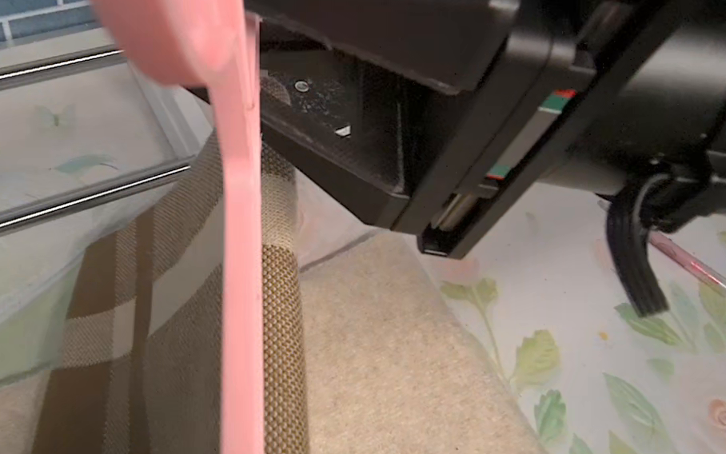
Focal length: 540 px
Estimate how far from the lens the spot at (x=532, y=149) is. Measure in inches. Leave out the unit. 5.4
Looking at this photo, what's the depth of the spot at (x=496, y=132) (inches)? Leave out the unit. 5.1
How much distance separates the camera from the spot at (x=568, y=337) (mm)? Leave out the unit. 497
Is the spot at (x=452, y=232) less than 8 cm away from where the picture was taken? No.
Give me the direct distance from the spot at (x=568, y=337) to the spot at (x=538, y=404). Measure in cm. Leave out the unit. 6.9
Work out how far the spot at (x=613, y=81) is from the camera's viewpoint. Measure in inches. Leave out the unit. 4.8
